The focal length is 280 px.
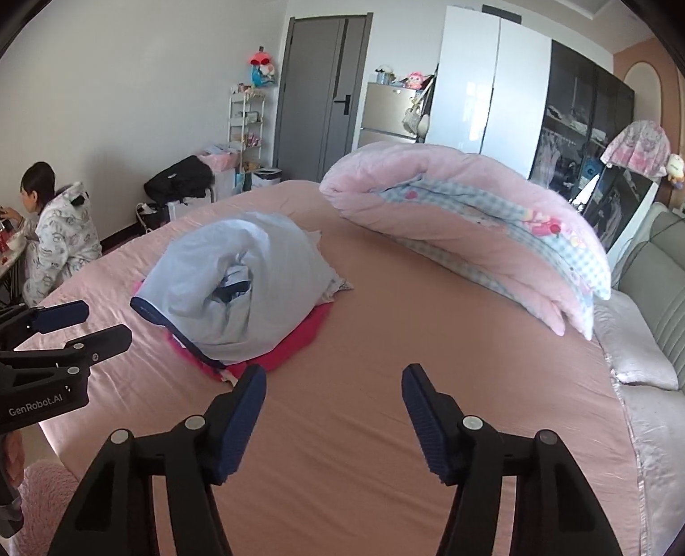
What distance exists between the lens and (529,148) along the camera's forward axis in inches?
55.17

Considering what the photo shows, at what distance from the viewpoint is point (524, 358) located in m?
0.50

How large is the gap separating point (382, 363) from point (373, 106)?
199.2 centimetres

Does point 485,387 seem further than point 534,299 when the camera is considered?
No

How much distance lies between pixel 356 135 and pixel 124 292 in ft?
7.81

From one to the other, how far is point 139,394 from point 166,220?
1705 millimetres

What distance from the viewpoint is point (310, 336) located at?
1.537 feet

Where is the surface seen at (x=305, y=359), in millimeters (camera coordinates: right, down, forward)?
(-61, 132, 434)

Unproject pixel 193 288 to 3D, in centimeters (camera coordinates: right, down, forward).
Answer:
(-22.2, 1.4, 36.9)

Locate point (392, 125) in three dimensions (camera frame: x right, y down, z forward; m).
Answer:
(0.369, -1.128, 1.791)

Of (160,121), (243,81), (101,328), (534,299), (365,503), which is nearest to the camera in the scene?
(365,503)

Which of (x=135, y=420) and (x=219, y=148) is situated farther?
(x=219, y=148)

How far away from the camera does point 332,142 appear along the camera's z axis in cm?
245.5

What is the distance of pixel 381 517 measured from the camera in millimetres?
231

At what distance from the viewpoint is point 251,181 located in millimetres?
2202

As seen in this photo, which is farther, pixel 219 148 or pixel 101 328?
pixel 219 148

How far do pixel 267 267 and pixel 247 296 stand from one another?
0.266ft

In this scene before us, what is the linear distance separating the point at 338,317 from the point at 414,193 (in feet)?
1.45

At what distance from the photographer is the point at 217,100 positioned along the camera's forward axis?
1.83 m

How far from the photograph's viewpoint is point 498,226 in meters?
0.64

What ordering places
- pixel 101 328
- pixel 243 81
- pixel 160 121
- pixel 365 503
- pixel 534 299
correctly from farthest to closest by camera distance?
pixel 243 81
pixel 160 121
pixel 534 299
pixel 101 328
pixel 365 503

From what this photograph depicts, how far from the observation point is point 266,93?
2.21 m

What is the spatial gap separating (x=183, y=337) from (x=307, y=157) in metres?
2.65
